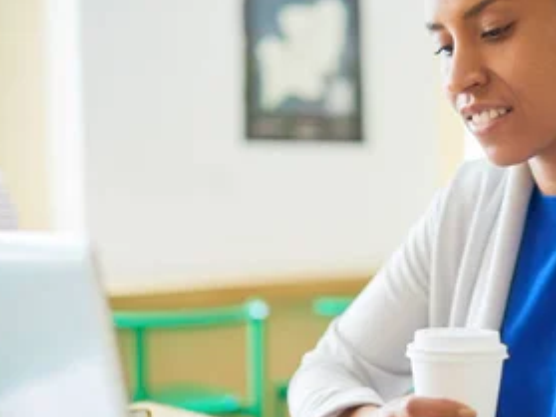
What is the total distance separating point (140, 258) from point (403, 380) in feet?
7.37

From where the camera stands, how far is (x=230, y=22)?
385 cm

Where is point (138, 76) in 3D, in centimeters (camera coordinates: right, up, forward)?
(-47, 44, 362)

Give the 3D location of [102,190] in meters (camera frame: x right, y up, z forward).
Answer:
(-0.57, 0.06, 3.53)

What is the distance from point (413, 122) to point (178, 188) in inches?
46.2

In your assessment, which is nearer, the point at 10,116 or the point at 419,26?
the point at 10,116

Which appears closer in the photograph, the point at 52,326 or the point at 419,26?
the point at 52,326

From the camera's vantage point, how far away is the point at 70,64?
3.55m

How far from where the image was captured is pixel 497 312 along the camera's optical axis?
1317 mm

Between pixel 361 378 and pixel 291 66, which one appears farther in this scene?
pixel 291 66

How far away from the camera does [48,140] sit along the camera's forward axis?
3.69 m

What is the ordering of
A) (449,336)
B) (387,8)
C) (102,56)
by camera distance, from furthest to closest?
(387,8) > (102,56) > (449,336)

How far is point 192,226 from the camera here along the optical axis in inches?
147

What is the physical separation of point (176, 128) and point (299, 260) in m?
0.74

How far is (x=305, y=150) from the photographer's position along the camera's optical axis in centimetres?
406

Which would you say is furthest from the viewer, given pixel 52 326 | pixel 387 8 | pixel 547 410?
pixel 387 8

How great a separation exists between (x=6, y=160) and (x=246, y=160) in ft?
2.73

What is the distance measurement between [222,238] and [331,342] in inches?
95.1

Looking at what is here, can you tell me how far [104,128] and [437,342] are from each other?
2675 millimetres

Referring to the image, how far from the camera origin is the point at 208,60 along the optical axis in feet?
12.4

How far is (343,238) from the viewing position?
4184mm

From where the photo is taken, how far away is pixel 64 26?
358 cm

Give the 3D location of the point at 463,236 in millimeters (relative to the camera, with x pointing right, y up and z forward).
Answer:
(255, -38, 1432)
